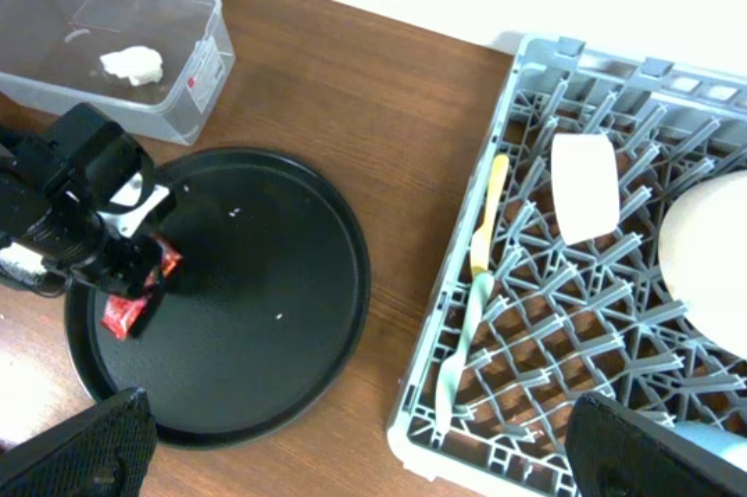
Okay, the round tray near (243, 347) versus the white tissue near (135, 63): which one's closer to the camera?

The round tray.

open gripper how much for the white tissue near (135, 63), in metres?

0.049 m.

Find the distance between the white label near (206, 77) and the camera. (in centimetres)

58.4 cm.

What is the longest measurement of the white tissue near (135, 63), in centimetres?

7.5 cm.

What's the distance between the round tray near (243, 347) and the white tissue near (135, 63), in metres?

0.427 m.

